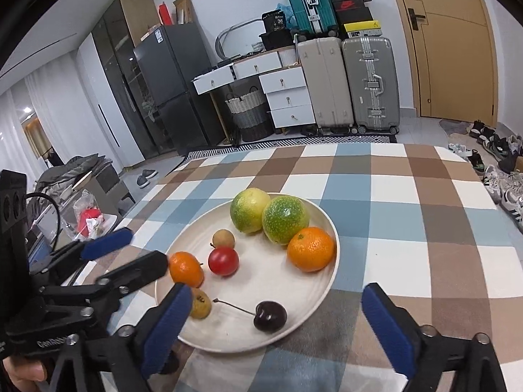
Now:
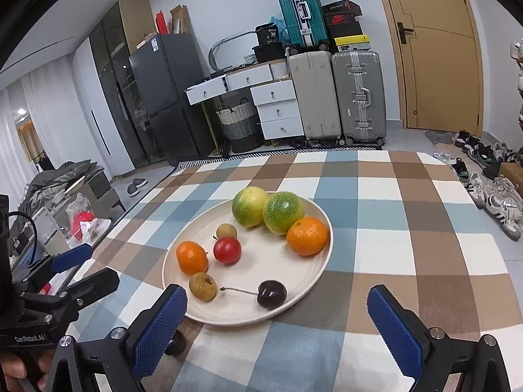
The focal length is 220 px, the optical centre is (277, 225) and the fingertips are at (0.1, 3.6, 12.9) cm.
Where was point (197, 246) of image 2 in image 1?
[190, 257]
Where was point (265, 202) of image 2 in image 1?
[265, 208]
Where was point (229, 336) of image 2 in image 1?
[223, 360]
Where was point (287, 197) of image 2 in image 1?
[289, 203]
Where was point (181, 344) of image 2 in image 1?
[174, 363]
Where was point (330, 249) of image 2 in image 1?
[336, 265]
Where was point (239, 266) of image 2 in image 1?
[237, 279]
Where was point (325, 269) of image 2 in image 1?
[331, 288]
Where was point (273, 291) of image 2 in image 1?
[271, 314]
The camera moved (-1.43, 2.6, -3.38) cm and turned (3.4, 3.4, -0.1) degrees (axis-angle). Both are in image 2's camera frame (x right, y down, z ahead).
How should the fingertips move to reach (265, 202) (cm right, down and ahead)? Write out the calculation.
Match in image 1: (265, 208)
Lens distortion: small
With the camera's turn undone = (265, 208) rotated by (-3.4, -3.4, 0.1) degrees = (252, 221)
Shift in y = 221 − 202 = 19 px
Pixels from centre = 221 − 225 = -4 px
Depth = (focal length × move down − pixels from centre × move ahead) ÷ shift = (220 × 2.6 − (-4) × (-3.38)) ÷ 19 = (572 − 13.52) ÷ 19 = 558.48 ÷ 19 = 29.4 cm
Right of the camera = (x − centre x) × depth ÷ focal length = (265 − 277) × 29.4 ÷ 220 = -1.6 cm
Down from the camera = (y − centre y) × depth ÷ focal length = (202 − 225) × 29.4 ÷ 220 = -3.1 cm
Offset = (right, down, depth) − fingertips = (-1.6, -3.1, 29.4) − (0.1, 3.6, 12.9) = (-1.7, -6.7, 16.5) cm
If I closed now, would that point be between the fingertips? no
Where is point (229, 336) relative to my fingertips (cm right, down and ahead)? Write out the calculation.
Match in image 1: (223, 360)
Lens distortion: too large to triangulate
Estimated depth ≈ 20.7 cm
Right of the camera ≈ -5.0 cm
Down from the camera ≈ 11.7 cm
Offset = (right, down, depth) − fingertips = (-5.0, 11.7, 20.7) − (0.1, 3.6, 12.9) = (-5.1, 8.1, 7.8) cm
If I closed now, would that point be between the fingertips? no
